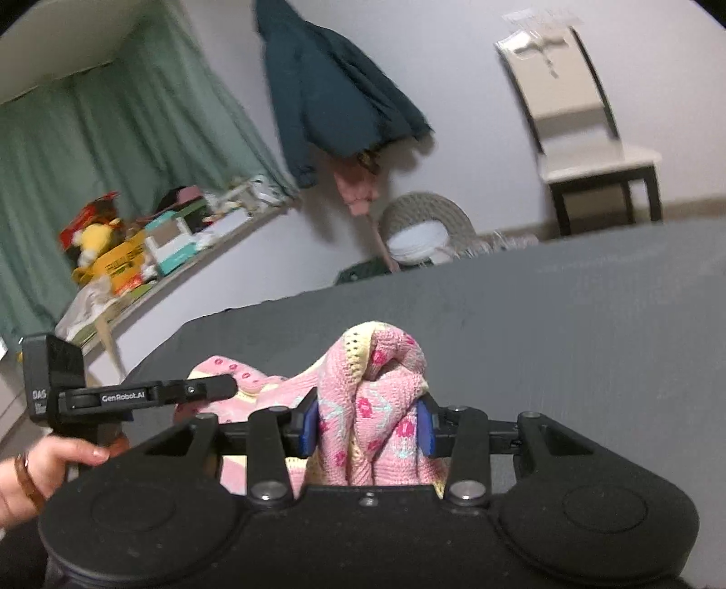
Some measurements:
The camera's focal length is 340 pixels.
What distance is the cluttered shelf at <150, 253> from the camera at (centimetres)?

The camera is 98.3 cm from the cluttered shelf at <150, 253>.

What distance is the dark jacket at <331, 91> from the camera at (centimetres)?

The camera is 110.0 cm from the dark jacket at <331, 91>.

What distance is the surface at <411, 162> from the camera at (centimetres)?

The camera is 149.7 cm from the surface at <411, 162>.

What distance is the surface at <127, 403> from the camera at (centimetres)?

The camera is 23.5 cm from the surface at <127, 403>.

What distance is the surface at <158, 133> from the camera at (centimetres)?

The camera is 130.1 cm from the surface at <158, 133>.

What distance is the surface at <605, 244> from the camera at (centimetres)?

The camera is 32.6 cm from the surface at <605, 244>.

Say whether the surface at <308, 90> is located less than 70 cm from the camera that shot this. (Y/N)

N

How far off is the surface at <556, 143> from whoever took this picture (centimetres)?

I'd say 113.4 cm.

